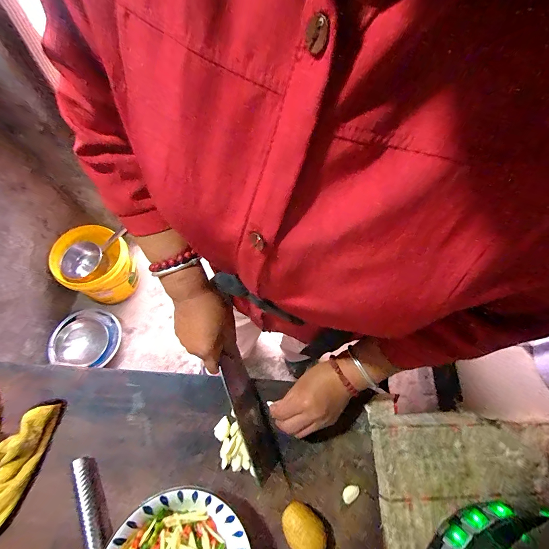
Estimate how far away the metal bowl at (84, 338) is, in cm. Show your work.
Opposite edges: (49, 338), (121, 338)
Real span ≈ 29.5 cm
Apparent span = 121 − 49 = 72 px
Focal length ≈ 280 px
Depth = focal length × real span / apparent span = 280 × 29.5 / 72 = 114.7 cm
